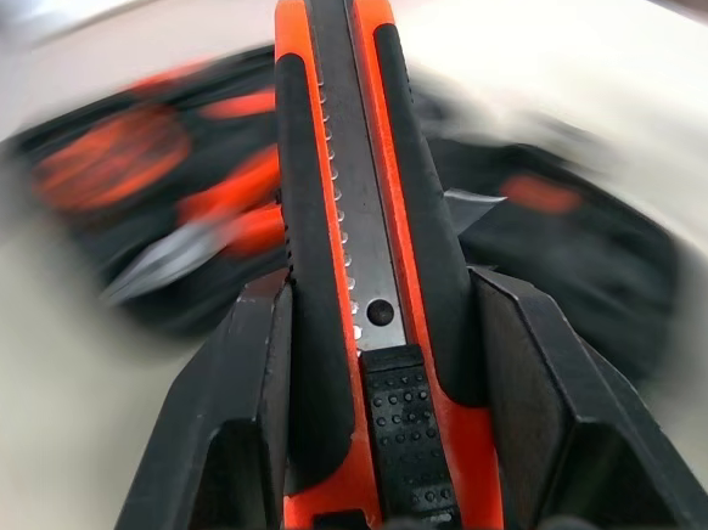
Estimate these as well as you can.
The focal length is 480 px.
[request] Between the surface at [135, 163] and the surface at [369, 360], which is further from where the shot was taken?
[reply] surface at [135, 163]
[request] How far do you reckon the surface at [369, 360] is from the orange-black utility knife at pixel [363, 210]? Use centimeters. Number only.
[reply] 3
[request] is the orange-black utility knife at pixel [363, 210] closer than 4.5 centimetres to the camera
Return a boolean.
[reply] false
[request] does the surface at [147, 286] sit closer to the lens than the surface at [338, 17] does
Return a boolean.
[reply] false
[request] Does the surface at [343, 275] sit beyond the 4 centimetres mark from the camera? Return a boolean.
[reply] true
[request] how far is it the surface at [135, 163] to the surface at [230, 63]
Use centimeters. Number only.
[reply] 11
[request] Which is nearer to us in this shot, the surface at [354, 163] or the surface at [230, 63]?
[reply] surface at [354, 163]
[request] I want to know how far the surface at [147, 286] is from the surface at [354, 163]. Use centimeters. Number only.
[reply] 13
